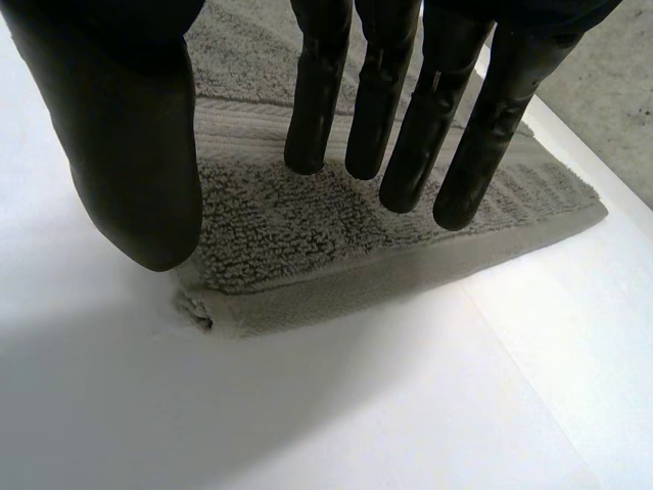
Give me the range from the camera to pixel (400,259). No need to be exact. 17 centimetres
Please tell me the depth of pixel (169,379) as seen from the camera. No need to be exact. 10 centimetres
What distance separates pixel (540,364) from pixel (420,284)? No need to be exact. 7 centimetres
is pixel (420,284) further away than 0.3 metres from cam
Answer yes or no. no
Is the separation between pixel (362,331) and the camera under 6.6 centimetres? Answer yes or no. no
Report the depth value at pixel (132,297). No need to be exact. 11 centimetres
